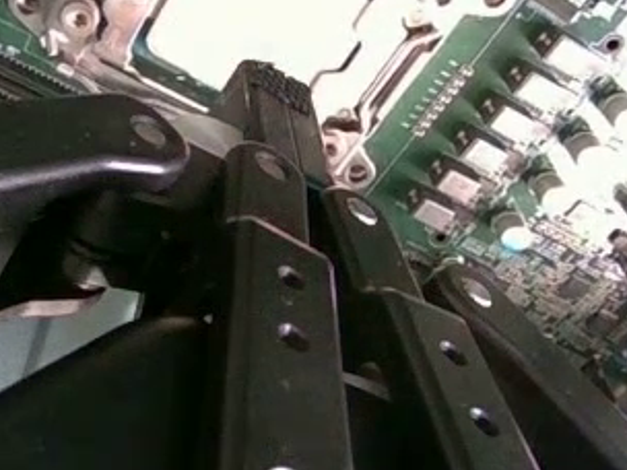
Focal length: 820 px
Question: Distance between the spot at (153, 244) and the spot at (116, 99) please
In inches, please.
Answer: Approximately 0.9 in

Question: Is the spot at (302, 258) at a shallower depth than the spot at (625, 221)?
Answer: Yes

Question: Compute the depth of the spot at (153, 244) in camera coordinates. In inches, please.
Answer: Approximately 4.4 in

